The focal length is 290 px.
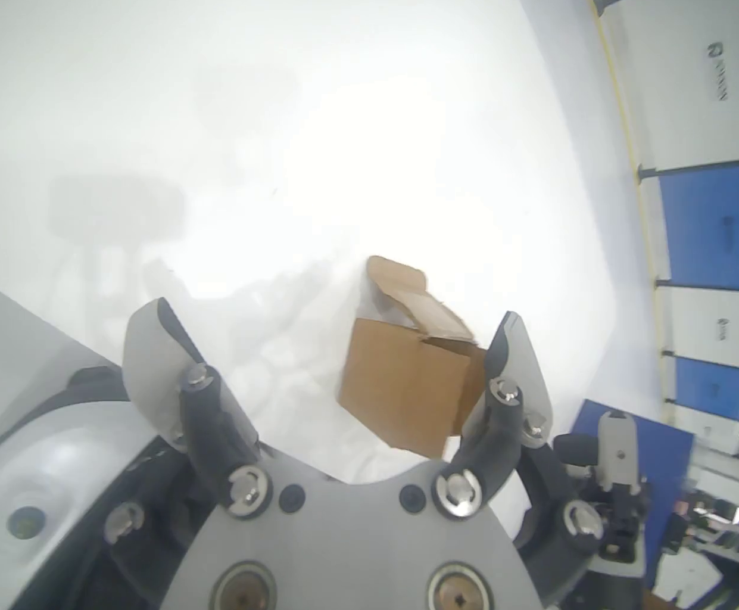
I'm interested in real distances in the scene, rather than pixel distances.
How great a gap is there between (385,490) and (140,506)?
60 mm

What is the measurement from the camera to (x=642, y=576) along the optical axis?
0.573 ft

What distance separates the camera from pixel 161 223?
0.18 meters

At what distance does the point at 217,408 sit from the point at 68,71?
0.729 ft

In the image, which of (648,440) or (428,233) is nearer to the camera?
(428,233)

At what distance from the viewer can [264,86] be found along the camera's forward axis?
200 millimetres

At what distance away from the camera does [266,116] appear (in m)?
0.20

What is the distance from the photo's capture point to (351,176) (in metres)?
0.25

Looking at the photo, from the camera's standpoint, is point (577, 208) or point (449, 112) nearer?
point (449, 112)

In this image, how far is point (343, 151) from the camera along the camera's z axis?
0.789 ft

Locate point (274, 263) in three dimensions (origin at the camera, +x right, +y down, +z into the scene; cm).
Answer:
(-7.4, -3.2, 22.0)

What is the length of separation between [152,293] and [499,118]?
418 millimetres

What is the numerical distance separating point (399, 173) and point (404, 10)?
15.6 cm

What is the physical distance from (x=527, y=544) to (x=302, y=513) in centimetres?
5.9

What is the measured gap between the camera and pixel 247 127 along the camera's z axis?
0.20m

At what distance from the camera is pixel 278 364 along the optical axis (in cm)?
23.2

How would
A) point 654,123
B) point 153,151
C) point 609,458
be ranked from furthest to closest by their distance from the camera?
point 654,123, point 609,458, point 153,151

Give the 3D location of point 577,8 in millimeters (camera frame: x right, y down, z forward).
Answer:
(1422, -2005, 1723)

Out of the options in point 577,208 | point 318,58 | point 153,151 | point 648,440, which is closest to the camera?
point 153,151

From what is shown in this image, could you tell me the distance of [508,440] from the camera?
7.5 cm

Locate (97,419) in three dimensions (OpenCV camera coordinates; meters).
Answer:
(-0.464, 0.196, 0.446)

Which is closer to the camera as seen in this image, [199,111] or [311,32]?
[199,111]

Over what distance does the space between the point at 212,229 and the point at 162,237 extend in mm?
31
